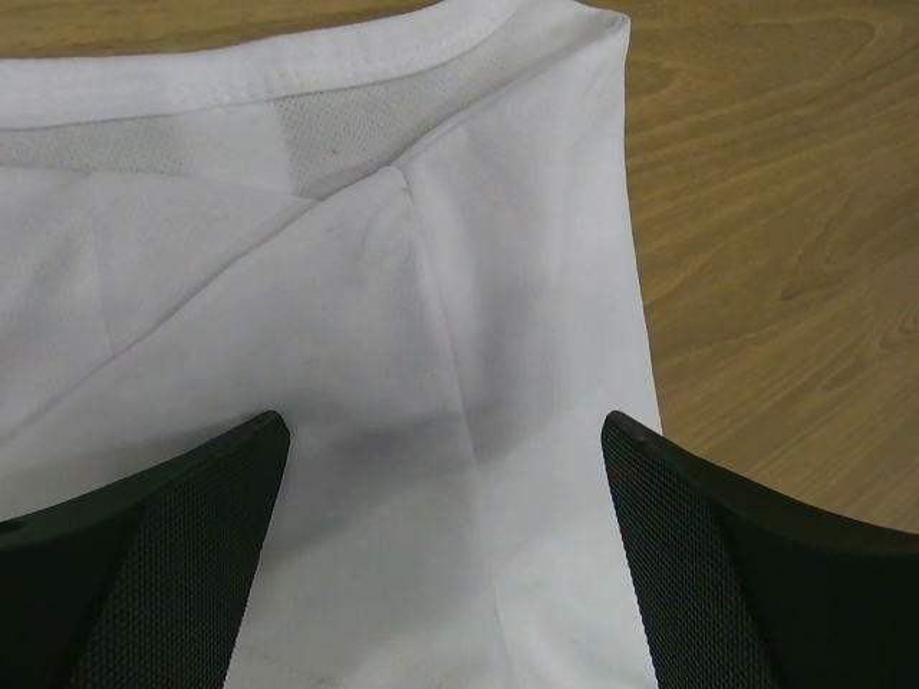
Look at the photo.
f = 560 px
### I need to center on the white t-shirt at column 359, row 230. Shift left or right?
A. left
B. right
A.

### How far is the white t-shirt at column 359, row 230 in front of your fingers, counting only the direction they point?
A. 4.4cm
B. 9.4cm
A.

